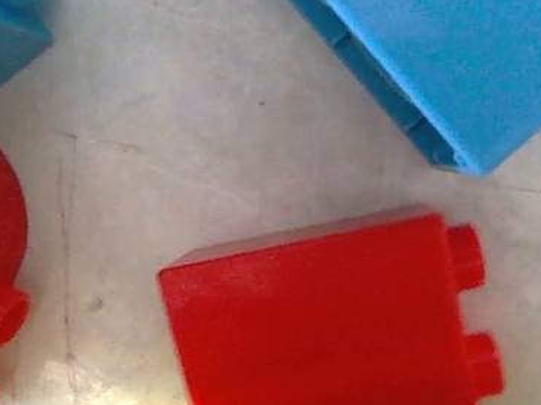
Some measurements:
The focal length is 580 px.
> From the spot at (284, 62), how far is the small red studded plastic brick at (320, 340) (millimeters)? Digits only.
41
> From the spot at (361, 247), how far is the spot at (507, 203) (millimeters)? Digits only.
29
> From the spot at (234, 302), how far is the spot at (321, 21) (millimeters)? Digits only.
41
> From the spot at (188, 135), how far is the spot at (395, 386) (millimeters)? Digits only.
48
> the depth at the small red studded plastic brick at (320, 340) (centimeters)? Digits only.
7.3
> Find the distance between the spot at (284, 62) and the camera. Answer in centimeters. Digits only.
8.8
